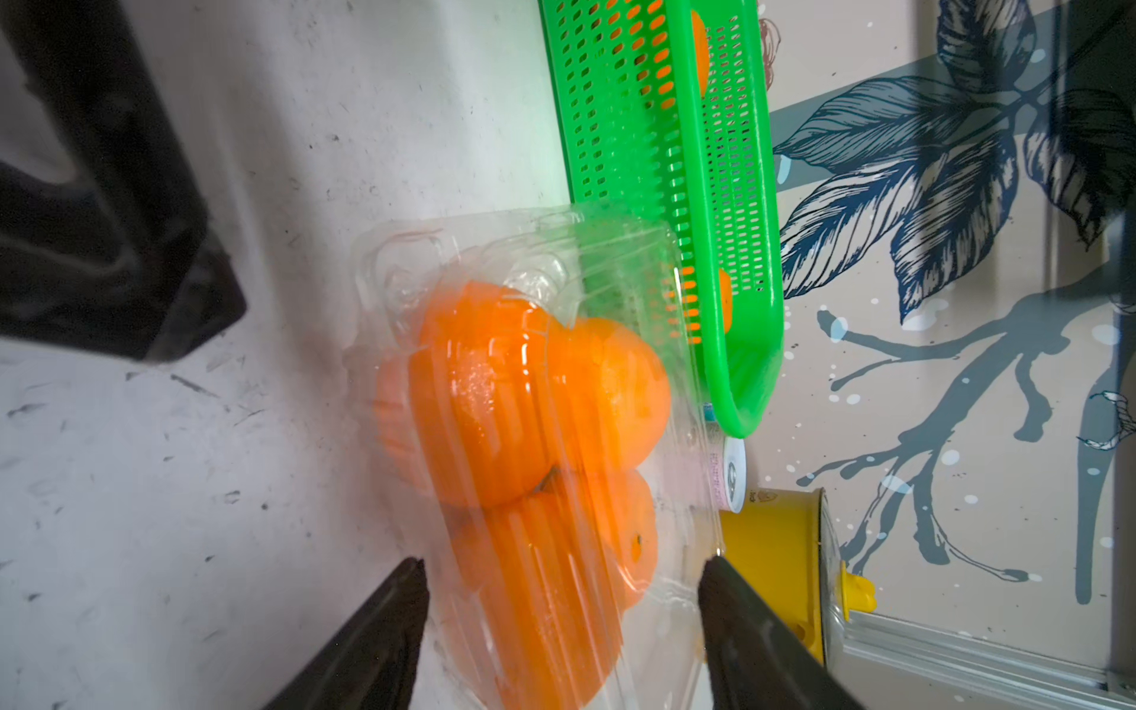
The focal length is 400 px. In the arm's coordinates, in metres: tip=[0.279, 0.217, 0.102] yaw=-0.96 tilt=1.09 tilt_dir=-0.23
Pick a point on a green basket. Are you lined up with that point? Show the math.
Green basket: at (620, 123)
Spot straight below the gripper: (364, 521)
Offset right in the image ≈ 0.114 m
Offset up in the image ≈ 0.205 m
Image right, in the arm's axes = (cos(yaw), sin(yaw)) = (cos(-0.96), sin(-0.96)) = (0.574, -0.819)
Image up, in the arm's axes = (-sin(yaw), cos(yaw)) = (0.819, 0.574)
Move = offset right × image right + offset up × image up = 0.114 × (0.574, -0.819) + 0.205 × (0.819, 0.574) = (0.233, 0.024) m
Goal = tip + move = (0.279, 0.217) + (0.233, 0.024) = (0.512, 0.241) m
Length of the move = √(0.233² + 0.024²) = 0.234 m
Lined up (within 0.02 m)? 0.234 ≥ 0.02, so no
